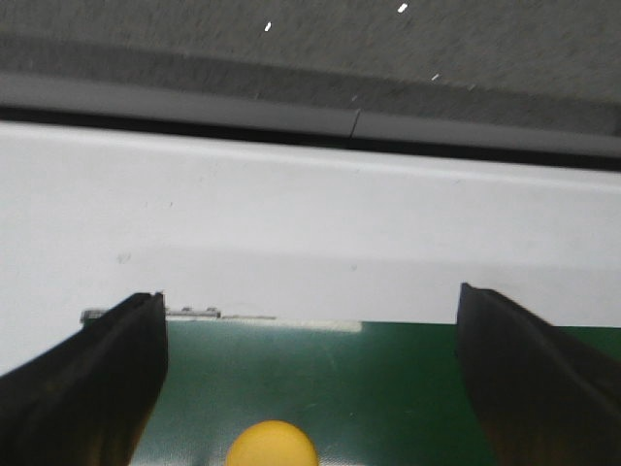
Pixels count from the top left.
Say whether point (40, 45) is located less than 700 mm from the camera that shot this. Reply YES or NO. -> YES
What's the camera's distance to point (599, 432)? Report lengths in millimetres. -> It's about 65 mm away.
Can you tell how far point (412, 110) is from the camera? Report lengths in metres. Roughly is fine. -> 0.40 m.
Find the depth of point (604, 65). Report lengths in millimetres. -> The camera is 408 mm from point (604, 65).
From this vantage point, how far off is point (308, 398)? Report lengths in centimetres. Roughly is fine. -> Close to 27 cm.
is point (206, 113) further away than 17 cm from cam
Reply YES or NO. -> YES
